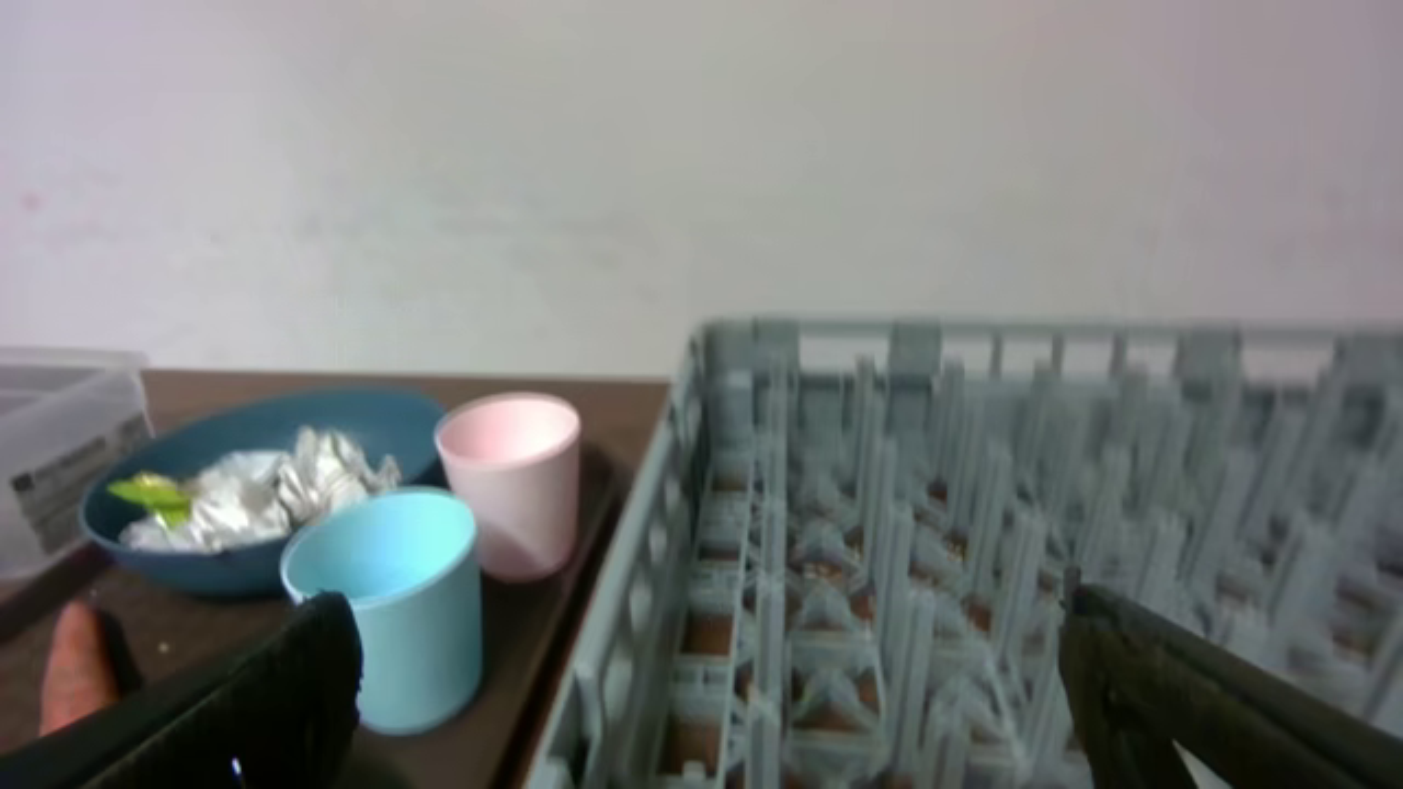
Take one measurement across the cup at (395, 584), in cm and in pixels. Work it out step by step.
True size ~ 10.0 cm
Opposite edges: (356, 505), (458, 709)
Size in pixels = sqrt((458 - 356)**2 + (709 - 505)**2) = 228 px
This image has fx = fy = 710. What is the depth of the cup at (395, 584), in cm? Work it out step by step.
Distance from the camera = focal length * true size / size in pixels = 710 * 10.0 / 228 = 31.1 cm
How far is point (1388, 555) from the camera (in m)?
0.369
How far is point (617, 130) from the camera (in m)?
0.562
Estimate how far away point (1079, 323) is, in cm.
46.3
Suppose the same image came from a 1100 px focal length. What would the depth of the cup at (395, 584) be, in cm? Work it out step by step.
Distance from the camera = focal length * true size / size in pixels = 1100 * 10.0 / 228 = 48.2 cm
